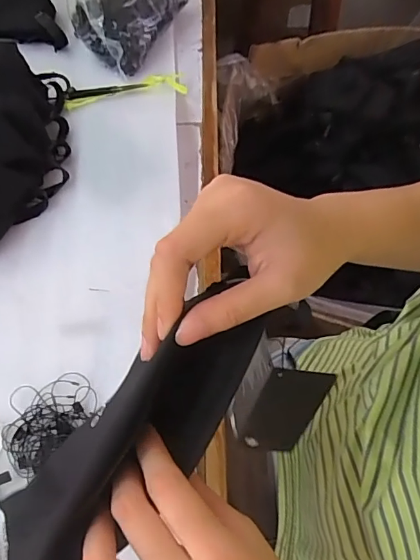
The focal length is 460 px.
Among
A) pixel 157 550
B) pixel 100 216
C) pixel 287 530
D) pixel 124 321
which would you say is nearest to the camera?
pixel 157 550

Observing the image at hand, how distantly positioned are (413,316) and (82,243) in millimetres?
316

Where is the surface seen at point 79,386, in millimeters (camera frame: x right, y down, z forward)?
(-119, 97, 404)

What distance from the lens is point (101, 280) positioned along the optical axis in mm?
458

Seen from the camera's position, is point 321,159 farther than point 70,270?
Yes

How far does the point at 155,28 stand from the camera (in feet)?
2.017

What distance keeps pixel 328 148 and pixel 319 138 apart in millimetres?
24

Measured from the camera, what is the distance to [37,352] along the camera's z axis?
418mm

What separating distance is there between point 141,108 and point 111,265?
219mm

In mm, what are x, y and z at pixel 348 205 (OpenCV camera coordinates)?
(78, -42, 283)

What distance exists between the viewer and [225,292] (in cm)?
22.9

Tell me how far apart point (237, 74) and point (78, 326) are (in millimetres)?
654

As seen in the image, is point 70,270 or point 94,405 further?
point 70,270

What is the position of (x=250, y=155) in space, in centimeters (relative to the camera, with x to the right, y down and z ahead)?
(7.4, -24.4, 96.9)

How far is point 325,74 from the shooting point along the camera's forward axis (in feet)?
3.139

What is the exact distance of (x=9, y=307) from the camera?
0.438 metres

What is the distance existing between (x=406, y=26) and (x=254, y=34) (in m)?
0.901

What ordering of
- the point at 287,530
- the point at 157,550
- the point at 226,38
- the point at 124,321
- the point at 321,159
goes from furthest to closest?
1. the point at 226,38
2. the point at 321,159
3. the point at 124,321
4. the point at 287,530
5. the point at 157,550

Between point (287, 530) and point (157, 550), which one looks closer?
point (157, 550)

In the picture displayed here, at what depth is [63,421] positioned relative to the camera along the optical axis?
0.386 meters

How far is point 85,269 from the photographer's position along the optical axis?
0.464m

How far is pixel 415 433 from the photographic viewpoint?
29.2 cm

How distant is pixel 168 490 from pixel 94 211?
1.192 ft
